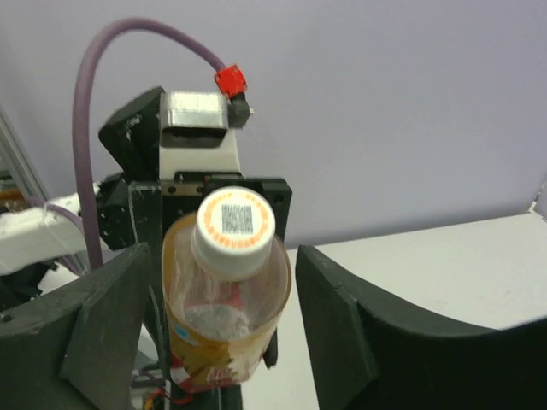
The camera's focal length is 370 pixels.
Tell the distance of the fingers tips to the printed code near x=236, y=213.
2.1 cm
